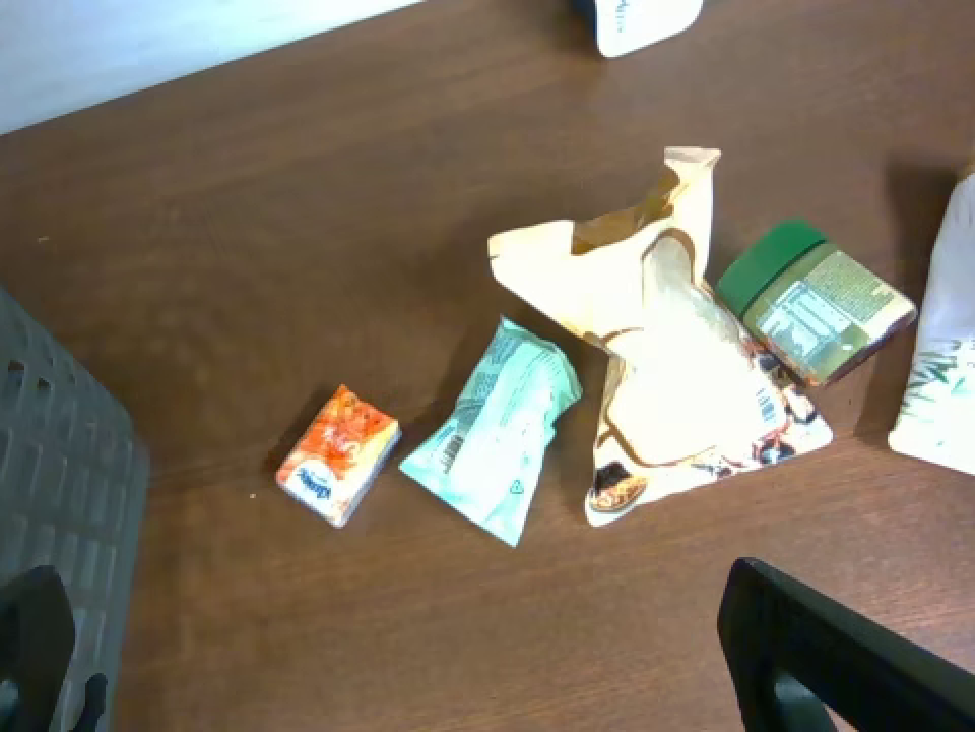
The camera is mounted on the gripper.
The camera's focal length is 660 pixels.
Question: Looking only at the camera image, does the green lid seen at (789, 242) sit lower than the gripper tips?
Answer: no

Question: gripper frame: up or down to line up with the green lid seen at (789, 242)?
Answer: down

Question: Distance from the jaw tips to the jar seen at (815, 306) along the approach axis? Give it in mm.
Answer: 269 millimetres

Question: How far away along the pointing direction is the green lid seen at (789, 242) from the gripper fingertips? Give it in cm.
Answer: 30.0 centimetres

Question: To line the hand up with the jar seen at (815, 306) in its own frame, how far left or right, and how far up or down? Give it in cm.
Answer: 22.9 centimetres right, 5.6 centimetres down

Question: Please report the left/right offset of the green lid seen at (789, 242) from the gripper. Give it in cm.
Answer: 22.4 centimetres right

